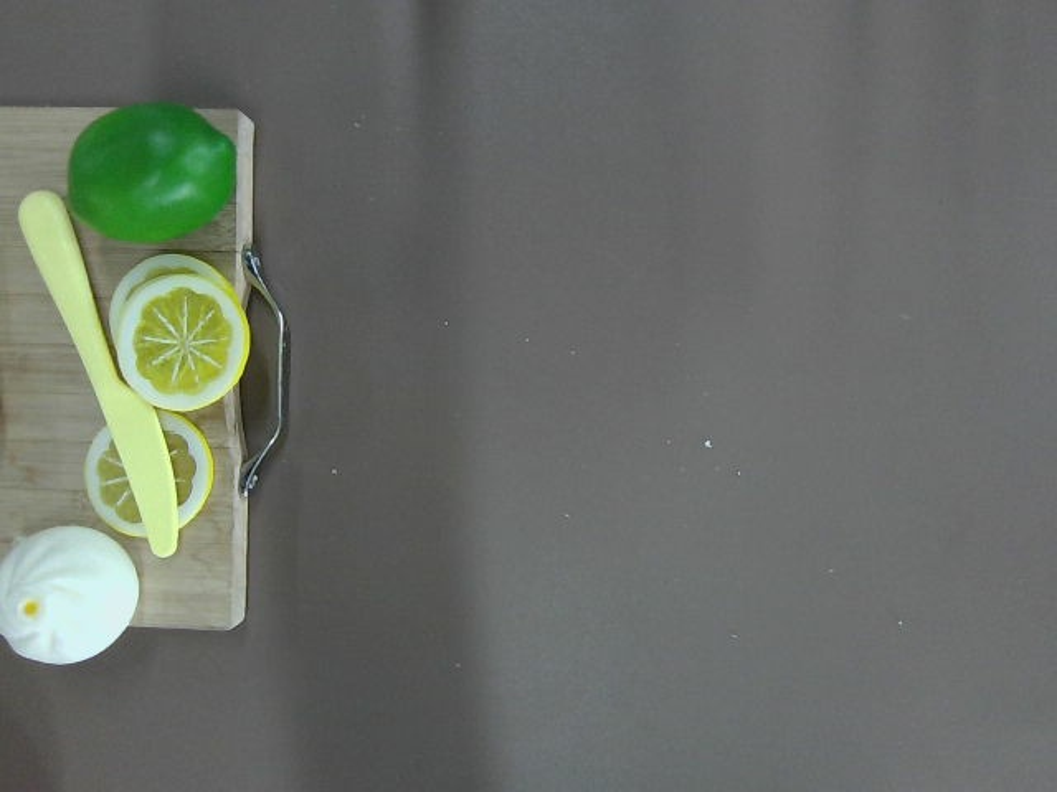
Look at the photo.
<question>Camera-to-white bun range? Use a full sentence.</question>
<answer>The depth of the white bun is 31.8 cm.</answer>
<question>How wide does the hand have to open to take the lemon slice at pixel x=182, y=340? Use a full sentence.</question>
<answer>The estimated width of the lemon slice at pixel x=182, y=340 is 5.9 cm.</answer>
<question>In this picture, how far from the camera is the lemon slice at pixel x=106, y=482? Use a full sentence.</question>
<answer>The estimated depth of the lemon slice at pixel x=106, y=482 from the camera is 34.6 cm.</answer>
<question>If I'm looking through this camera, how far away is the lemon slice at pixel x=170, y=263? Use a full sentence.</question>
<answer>The depth of the lemon slice at pixel x=170, y=263 is 33.9 cm.</answer>
